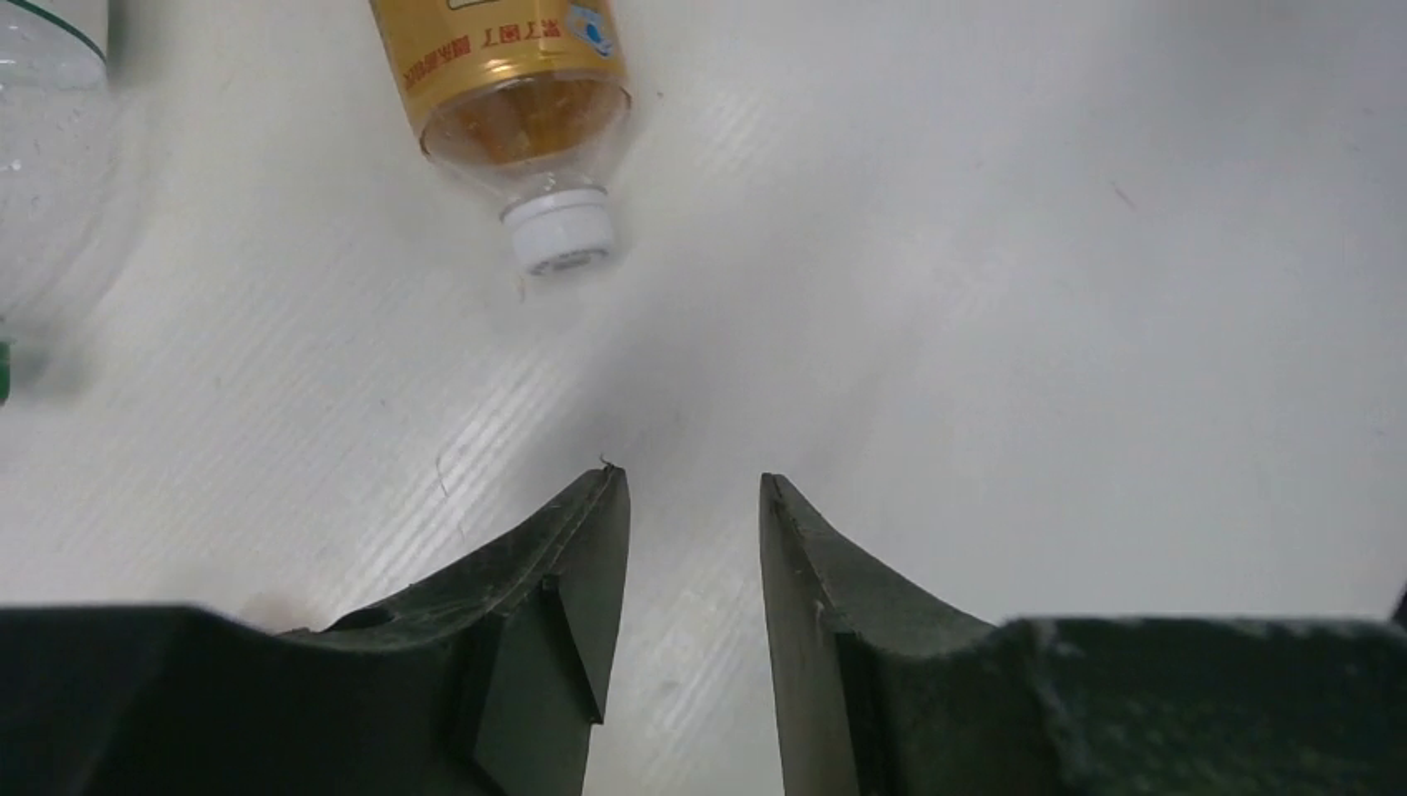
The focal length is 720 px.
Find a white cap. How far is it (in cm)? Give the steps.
Pixel: (559, 224)
Endpoints: (513, 242), (610, 218)
Apparent size = sqrt((610 - 513)^2 + (242 - 218)^2) = 100 px
Physical size ≈ 3.1 cm
Distance from the camera = focal length * physical size / apparent size = 720 * 3.1 / 100 = 22.3 cm
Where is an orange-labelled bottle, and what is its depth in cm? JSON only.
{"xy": [510, 65], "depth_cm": 18.8}
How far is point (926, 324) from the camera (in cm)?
27.4
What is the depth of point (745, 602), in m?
0.255
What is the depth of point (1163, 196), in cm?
29.8
